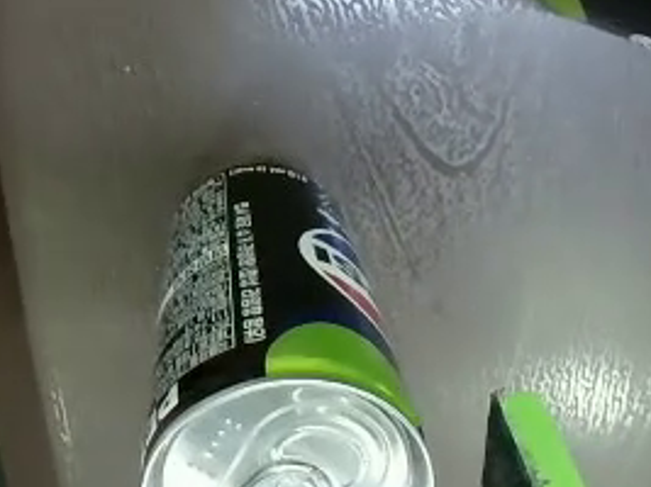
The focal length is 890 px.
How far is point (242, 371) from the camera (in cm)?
14.7
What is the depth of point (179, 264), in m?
0.208
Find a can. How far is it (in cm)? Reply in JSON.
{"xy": [288, 468], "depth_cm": 14.8}
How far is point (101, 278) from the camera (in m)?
0.263
